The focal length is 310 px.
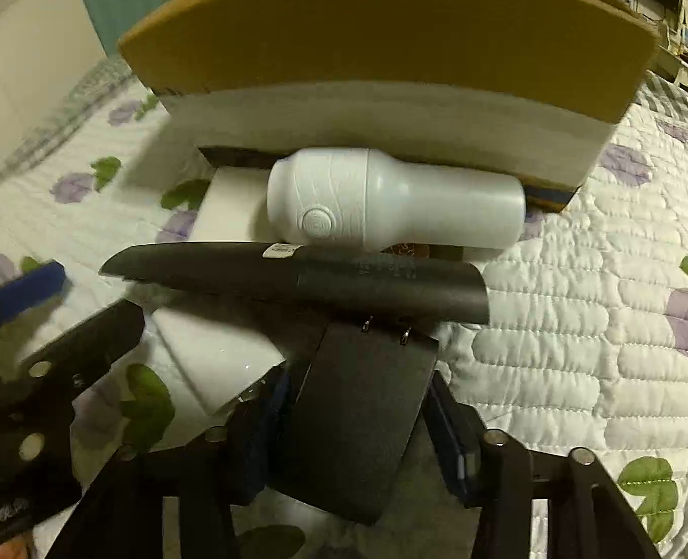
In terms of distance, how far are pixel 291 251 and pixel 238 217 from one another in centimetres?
5.3

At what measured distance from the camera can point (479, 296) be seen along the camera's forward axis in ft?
0.27

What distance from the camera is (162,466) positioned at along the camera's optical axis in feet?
0.20

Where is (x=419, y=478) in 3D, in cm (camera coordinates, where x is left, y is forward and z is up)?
(-2.5, 9.0, -6.8)

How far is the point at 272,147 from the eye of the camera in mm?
140

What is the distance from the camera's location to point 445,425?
77mm

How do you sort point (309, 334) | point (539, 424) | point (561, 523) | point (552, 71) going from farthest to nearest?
point (309, 334) > point (539, 424) > point (552, 71) > point (561, 523)

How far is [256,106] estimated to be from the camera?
0.381 feet

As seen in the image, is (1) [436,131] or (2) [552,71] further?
(1) [436,131]

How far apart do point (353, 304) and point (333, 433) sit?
0.04 m

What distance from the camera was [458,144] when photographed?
0.11 meters

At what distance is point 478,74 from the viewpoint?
0.08 m

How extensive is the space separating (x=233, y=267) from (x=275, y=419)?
0.05m

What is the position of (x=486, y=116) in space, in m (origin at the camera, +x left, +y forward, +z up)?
(-0.049, 0.092, 0.058)

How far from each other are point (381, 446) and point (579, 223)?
13.4 centimetres

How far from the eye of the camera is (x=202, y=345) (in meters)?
0.12

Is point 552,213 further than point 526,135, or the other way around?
point 552,213

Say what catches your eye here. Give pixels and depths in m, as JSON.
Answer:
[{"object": "quilt", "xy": [585, 309], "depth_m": 0.098}]
